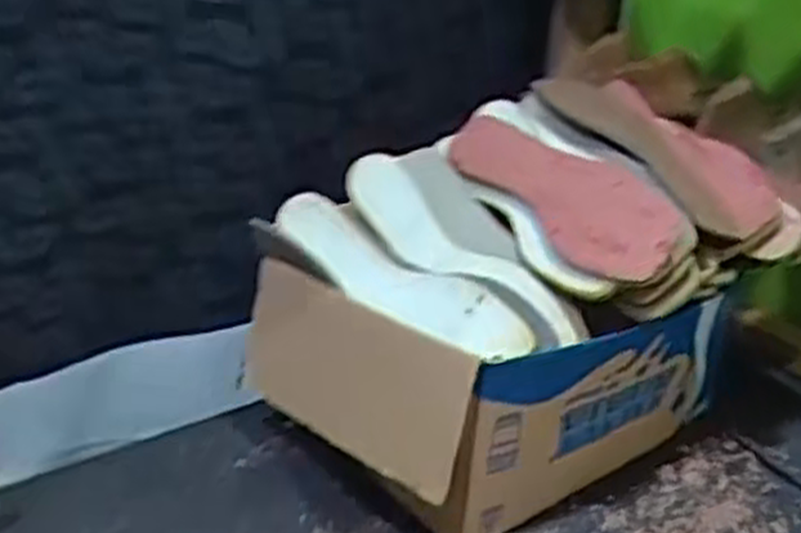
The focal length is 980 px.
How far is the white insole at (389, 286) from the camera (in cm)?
77.2
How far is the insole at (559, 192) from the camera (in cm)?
80.6
